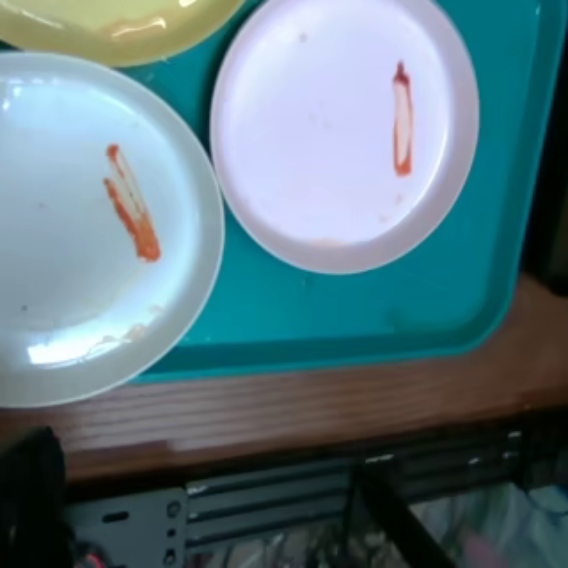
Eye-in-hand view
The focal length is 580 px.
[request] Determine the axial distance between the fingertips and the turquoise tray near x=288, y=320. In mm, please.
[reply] About 263 millimeters, forward only.
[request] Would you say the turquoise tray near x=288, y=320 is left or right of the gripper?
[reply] Left.
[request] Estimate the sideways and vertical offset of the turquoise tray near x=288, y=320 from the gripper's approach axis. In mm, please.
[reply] It's 35 millimeters to the left and 145 millimeters down in the gripper's frame.
